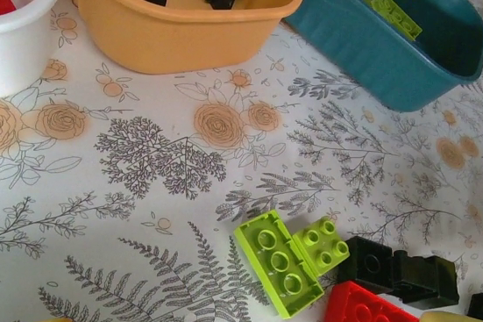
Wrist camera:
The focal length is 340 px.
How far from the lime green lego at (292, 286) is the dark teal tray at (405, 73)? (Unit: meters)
0.222
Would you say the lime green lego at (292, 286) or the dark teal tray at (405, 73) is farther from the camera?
dark teal tray
